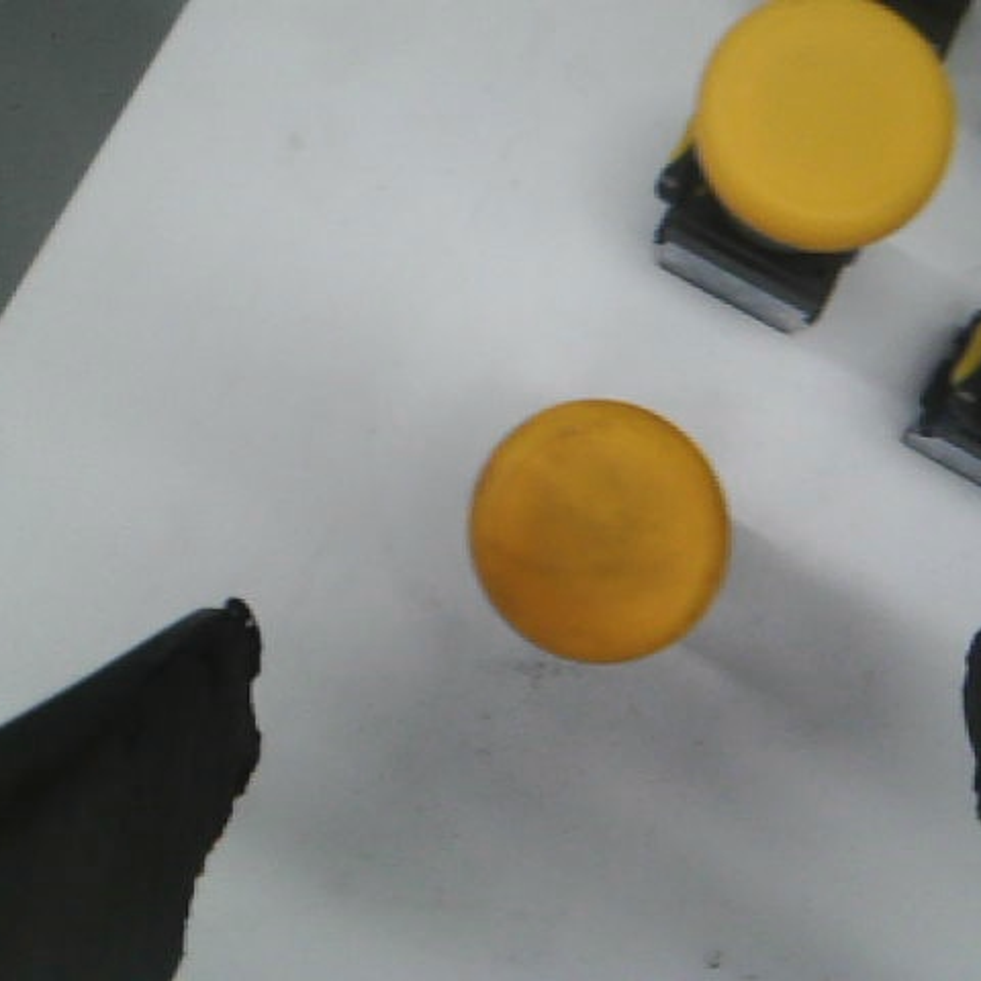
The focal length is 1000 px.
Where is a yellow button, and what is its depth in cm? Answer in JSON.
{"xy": [822, 121], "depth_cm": 14.6}
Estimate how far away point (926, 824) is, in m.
0.214
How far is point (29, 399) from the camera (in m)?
0.215
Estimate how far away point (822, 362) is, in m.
0.219
